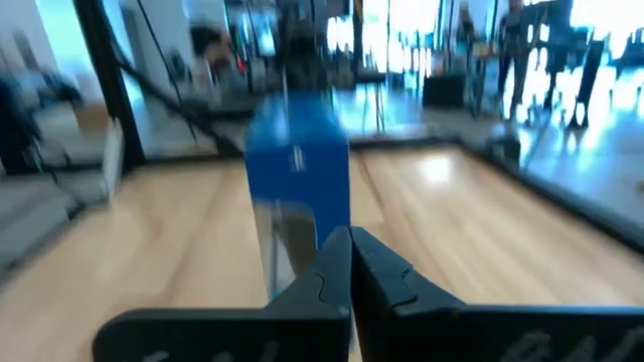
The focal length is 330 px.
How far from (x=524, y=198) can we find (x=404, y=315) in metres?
0.54

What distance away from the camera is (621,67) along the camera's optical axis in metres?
3.49

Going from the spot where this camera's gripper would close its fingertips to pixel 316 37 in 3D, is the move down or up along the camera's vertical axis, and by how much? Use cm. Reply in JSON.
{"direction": "up", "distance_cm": 26.0}

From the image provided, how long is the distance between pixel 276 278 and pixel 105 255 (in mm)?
283

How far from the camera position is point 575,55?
3520 mm

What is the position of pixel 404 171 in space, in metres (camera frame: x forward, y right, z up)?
(0.627, 0.162, 0.023)

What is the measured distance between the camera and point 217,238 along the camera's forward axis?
44.0cm

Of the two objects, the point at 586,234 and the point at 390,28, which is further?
the point at 390,28

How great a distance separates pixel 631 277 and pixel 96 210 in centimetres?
72.4

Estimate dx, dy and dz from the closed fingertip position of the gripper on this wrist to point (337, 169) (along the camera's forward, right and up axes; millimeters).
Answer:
(101, 1, 27)

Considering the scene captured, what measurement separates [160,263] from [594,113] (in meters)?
4.77

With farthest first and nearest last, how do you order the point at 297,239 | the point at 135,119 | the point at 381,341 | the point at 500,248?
1. the point at 135,119
2. the point at 500,248
3. the point at 297,239
4. the point at 381,341

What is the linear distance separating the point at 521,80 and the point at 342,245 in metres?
4.55

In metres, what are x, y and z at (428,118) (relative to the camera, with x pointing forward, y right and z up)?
(4.043, 1.344, 0.805)

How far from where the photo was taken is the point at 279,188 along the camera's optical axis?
0.690 ft

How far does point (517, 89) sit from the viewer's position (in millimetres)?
3841

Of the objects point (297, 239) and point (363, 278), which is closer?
point (363, 278)

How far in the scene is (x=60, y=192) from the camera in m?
0.61

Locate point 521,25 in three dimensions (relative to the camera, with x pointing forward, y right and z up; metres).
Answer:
(3.612, 2.255, 1.756)

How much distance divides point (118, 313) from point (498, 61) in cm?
447.9

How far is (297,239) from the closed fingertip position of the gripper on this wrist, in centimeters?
12.6

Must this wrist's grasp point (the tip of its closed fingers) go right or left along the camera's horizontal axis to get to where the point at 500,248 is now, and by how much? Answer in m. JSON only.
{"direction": "right", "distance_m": 0.207}

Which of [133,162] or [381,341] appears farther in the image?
[133,162]

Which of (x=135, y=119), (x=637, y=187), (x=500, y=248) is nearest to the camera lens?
(x=500, y=248)

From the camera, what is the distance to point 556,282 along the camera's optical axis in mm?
336

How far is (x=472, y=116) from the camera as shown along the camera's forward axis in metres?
4.08

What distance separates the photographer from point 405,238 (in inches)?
16.46
